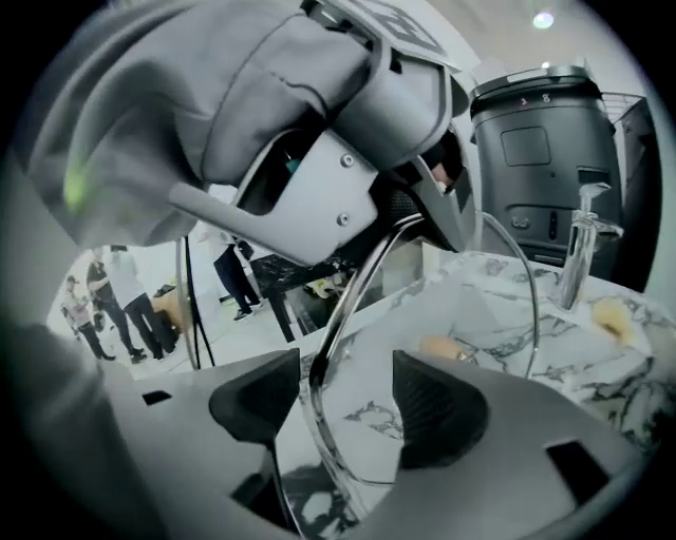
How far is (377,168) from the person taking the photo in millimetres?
76

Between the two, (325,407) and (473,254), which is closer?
(325,407)

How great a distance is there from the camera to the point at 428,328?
0.925 ft

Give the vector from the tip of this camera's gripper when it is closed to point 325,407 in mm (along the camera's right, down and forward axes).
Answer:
(-19, 165, 104)

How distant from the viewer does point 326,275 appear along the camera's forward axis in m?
0.695

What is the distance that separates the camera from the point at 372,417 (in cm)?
20.5

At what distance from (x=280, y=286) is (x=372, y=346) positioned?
1.734 ft

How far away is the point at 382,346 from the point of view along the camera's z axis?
0.758 ft

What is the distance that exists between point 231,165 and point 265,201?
28 mm

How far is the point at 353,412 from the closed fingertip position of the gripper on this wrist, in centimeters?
21.8

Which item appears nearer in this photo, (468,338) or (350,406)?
(350,406)

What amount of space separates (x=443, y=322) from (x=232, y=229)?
1.265ft

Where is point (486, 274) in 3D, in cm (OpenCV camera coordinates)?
(32.2, 0.5, 28.3)

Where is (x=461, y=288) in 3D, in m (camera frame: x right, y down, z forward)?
(0.241, 0.033, 0.278)

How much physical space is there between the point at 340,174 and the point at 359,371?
254mm

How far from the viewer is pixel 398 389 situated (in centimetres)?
6.1

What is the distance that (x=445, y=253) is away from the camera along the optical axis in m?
0.684

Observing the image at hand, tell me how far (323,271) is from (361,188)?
2.010ft

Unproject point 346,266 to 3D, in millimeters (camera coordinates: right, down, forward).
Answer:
(24, -28, 719)

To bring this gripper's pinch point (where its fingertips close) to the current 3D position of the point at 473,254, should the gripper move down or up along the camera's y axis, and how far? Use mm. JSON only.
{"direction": "up", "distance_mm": 94}

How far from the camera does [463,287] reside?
27.7 cm

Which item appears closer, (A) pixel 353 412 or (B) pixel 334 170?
(B) pixel 334 170

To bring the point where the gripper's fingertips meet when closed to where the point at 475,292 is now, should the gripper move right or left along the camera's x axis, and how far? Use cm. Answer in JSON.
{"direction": "right", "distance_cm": 26.2}

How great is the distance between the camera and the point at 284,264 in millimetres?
627

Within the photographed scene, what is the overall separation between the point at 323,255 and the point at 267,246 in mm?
32

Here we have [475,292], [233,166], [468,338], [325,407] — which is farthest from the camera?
[468,338]

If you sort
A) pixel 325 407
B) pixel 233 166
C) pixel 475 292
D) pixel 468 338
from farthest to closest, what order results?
1. pixel 468 338
2. pixel 475 292
3. pixel 325 407
4. pixel 233 166
